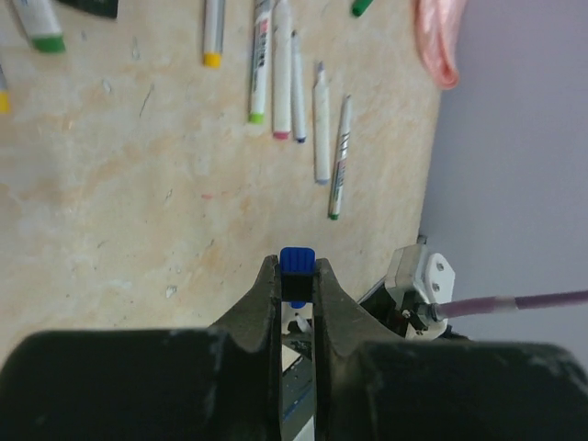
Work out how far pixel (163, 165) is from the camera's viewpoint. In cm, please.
21.1cm.
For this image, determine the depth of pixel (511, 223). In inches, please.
27.5in.
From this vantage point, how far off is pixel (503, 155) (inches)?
26.6in.
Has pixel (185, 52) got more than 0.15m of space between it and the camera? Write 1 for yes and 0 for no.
1
